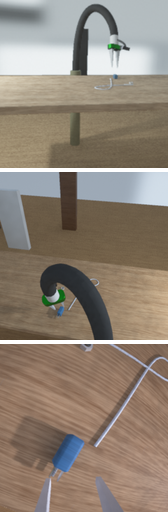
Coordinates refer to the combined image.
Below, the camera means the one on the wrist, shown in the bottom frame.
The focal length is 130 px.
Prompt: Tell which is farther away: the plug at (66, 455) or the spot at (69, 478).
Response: The spot at (69, 478).

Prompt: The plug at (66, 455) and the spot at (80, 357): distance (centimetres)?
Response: About 15.8 cm.

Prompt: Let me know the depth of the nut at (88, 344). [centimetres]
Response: About 20.1 cm.

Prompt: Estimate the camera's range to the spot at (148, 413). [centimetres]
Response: About 24.3 cm.

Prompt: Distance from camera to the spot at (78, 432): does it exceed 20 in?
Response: No.

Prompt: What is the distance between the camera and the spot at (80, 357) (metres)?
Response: About 0.200 m.

